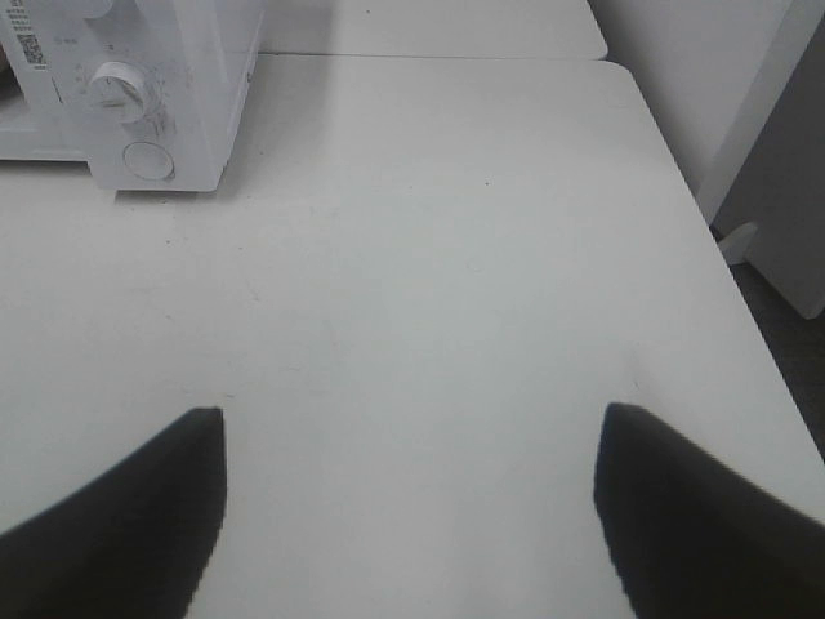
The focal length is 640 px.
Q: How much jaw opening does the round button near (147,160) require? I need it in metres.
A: 0.035 m.
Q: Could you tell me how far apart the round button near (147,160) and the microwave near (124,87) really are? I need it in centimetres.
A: 7.4 cm.
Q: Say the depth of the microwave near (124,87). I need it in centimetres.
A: 42.4 cm.
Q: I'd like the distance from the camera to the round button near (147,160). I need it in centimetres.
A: 48.7 cm.
